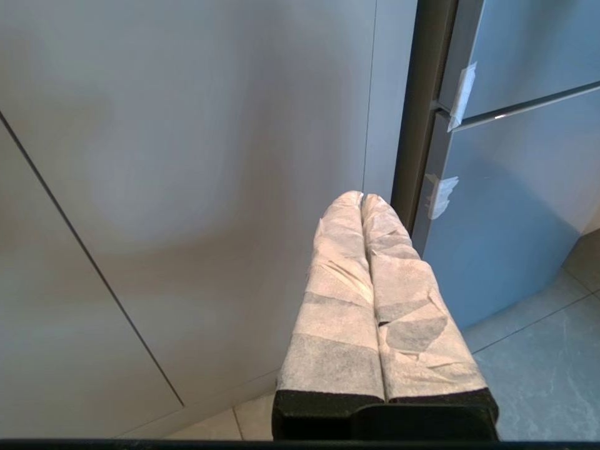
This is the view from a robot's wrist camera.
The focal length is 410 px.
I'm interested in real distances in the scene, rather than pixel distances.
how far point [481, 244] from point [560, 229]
0.313 meters
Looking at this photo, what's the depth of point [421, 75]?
0.638 meters
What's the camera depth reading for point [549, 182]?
0.850 meters
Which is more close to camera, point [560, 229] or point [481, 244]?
point [481, 244]
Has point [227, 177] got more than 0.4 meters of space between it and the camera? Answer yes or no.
yes
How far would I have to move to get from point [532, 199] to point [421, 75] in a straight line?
0.434 meters
